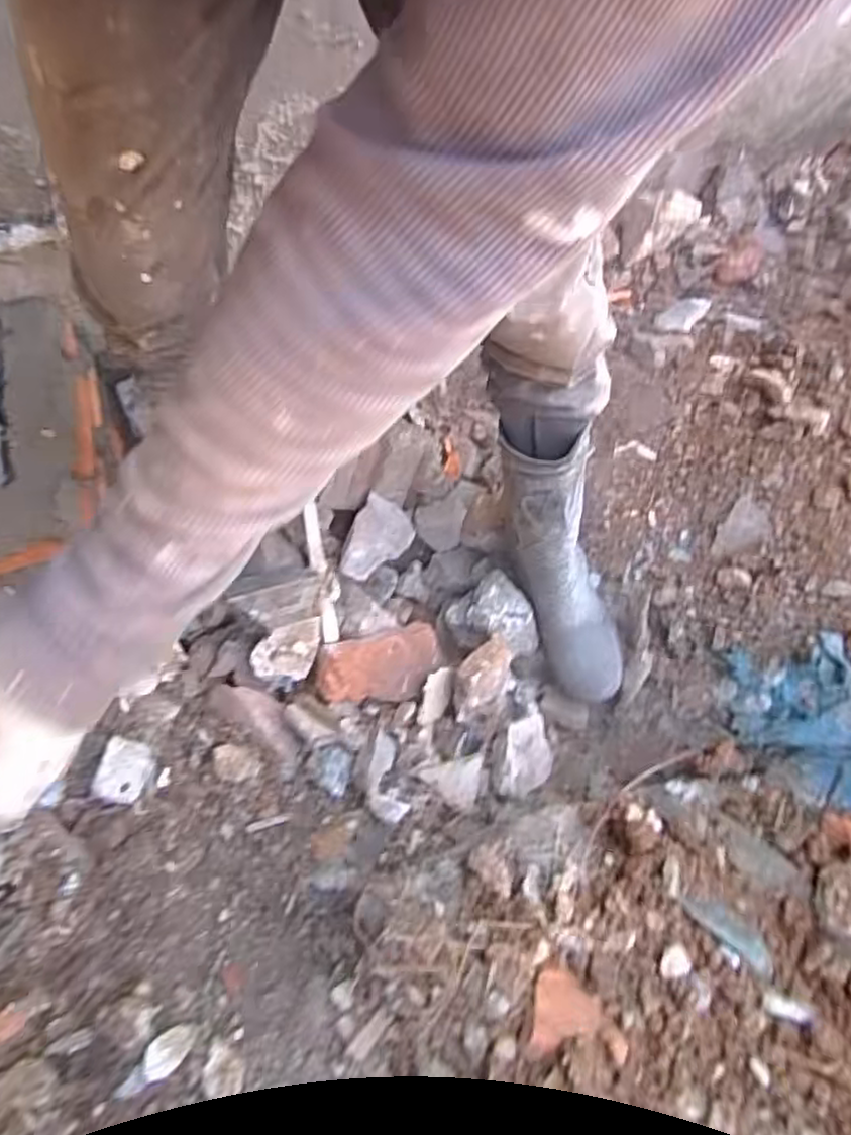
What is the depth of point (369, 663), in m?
0.835
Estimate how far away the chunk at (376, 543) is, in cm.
97.1
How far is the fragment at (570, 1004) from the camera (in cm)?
59.2
